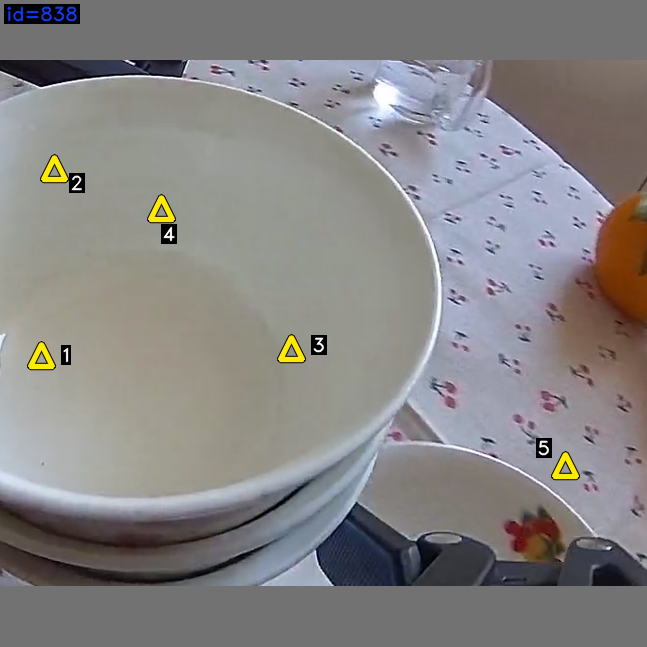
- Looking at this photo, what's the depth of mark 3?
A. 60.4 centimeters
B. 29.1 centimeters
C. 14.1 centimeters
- C. 14.1 centimeters
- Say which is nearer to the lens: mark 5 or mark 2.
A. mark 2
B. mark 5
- A. mark 2
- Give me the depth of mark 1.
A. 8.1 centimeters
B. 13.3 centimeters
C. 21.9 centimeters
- B. 13.3 centimeters
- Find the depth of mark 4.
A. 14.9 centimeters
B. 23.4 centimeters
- A. 14.9 centimeters
